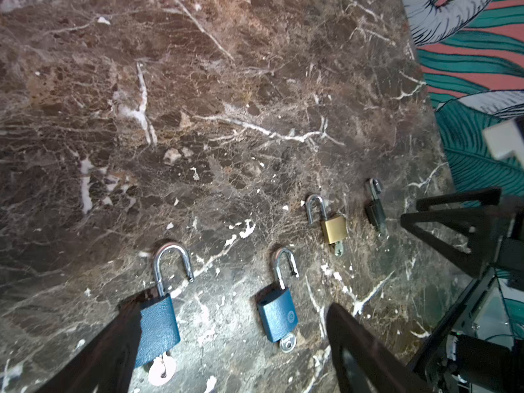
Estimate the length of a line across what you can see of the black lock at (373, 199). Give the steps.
Physical size ≈ 7.8 cm
Opposite edges: (370, 178), (378, 232)
Size in pixels = sqrt((378 - 370)^2 + (232 - 178)^2) = 55 px
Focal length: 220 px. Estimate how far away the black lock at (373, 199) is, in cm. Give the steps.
Depth = focal length * physical size / size in pixels = 220 * 7.8 / 55 = 31.2 cm
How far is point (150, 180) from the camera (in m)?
0.190
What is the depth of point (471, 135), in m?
0.517
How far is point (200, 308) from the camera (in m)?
0.194
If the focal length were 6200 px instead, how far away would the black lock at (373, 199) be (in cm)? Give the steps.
Depth = focal length * physical size / size in pixels = 6200 * 7.8 / 55 = 879.3 cm
